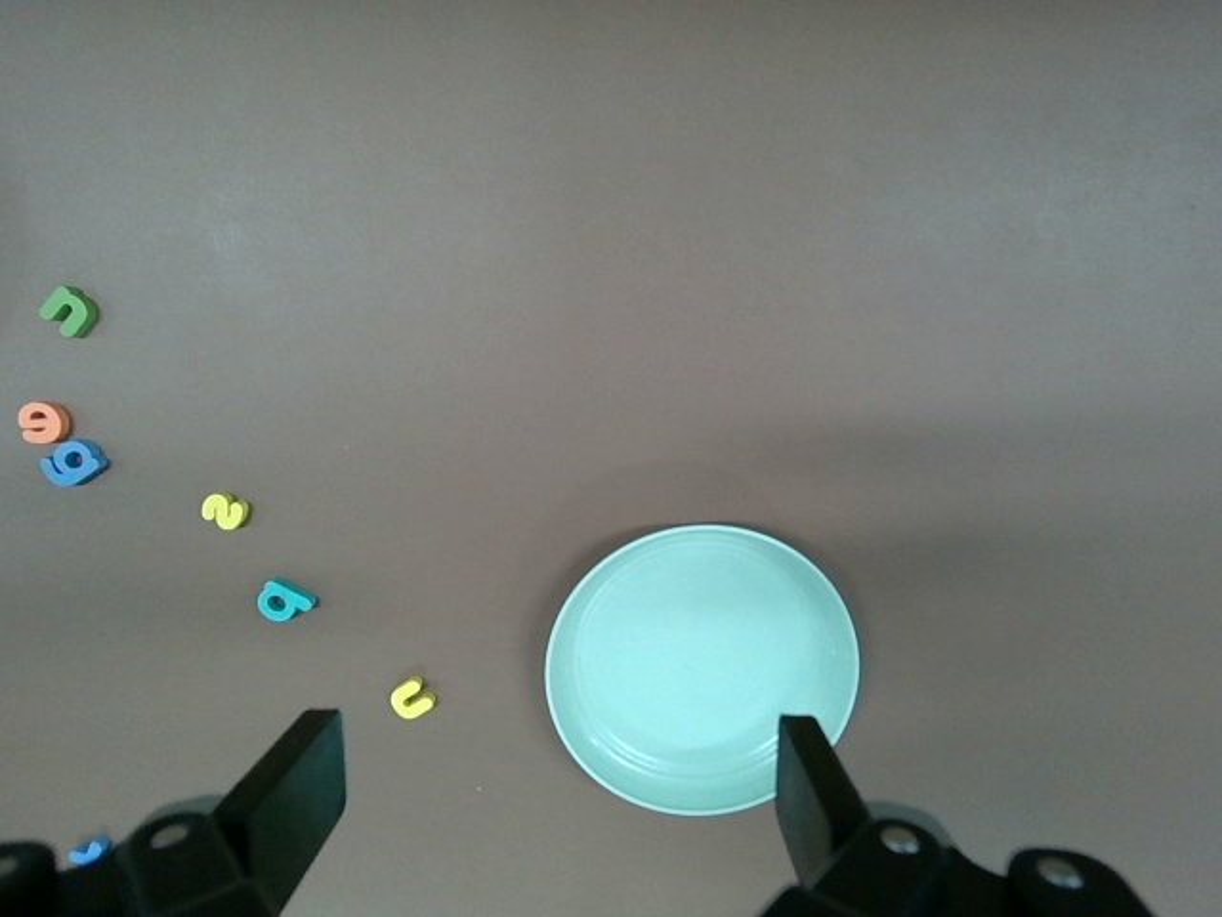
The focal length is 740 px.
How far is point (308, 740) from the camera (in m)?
0.134
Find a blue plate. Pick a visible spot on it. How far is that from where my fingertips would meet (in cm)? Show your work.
Where the fingertips would meet: pixel (566, 730), depth ≈ 16.4 cm
Blue plate: pixel (707, 631), depth ≈ 48.0 cm
Ahead = object depth - fingertip depth = 48.0 - 16.4 = 31.6 cm
Right of the fingertips ≈ 7.0 cm
Down from the fingertips ≈ 5.1 cm
Total distance = √(ahead² + right² + down²) = √(31.6² + 7.0² + 5.1²) = 32.8 cm
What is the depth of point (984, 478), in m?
0.466
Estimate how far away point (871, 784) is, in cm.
50.7
